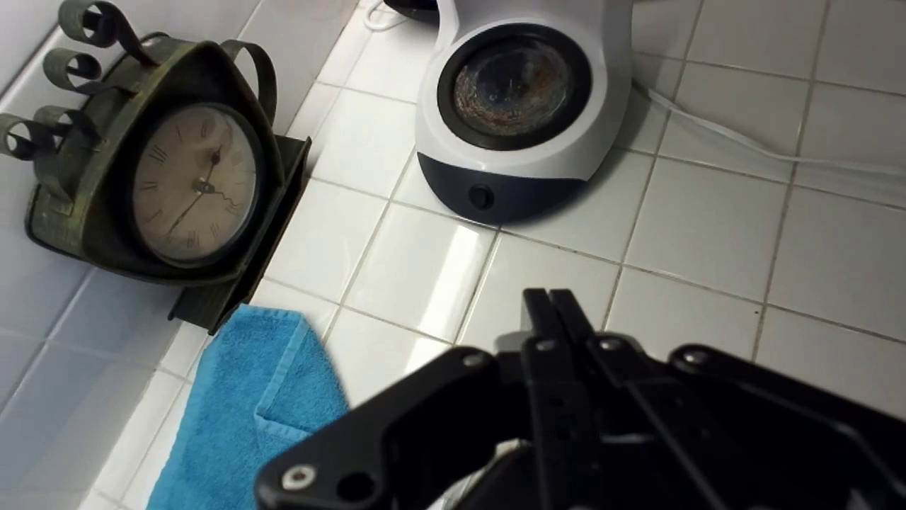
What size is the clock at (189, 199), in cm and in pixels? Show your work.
Real size ≈ 13.2 cm
Edges: (166, 262), (225, 105)
Size in the image = √((225 - 166)² + (262 - 105)²) = 168 px
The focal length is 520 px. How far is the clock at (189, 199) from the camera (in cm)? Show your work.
Depth = focal length × real size / size in the image = 520 × 13.2 / 168 = 40.9 cm
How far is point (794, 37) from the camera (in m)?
0.50
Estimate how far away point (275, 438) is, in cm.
42.4
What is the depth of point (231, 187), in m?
0.45
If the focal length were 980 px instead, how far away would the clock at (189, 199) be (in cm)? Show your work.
Depth = focal length × real size / size in the image = 980 × 13.2 / 168 = 77.0 cm
